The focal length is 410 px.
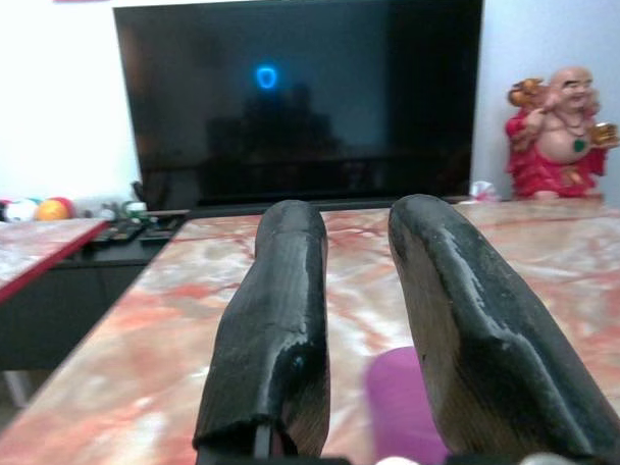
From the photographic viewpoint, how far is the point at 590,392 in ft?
0.211

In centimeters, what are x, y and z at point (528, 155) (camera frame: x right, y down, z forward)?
(68.1, -24.1, 127.1)

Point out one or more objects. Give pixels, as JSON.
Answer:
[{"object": "dark TV", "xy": [295, 100]}, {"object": "purple cup", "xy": [395, 407]}]

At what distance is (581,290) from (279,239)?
0.544 metres

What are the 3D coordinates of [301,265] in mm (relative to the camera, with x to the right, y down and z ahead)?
(-2, 6, 70)

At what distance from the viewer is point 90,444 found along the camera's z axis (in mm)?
305

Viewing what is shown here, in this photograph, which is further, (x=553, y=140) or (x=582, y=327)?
(x=553, y=140)

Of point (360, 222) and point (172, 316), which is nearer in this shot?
point (172, 316)

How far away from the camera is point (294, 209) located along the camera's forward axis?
9.5 centimetres

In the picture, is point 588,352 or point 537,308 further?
point 588,352

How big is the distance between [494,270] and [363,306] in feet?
1.394

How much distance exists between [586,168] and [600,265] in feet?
2.917

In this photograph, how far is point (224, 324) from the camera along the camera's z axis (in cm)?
6.8

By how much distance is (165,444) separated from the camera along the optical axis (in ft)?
0.986

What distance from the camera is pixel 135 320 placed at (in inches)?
19.07

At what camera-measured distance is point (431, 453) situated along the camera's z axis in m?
0.199

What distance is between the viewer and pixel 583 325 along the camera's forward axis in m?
0.425
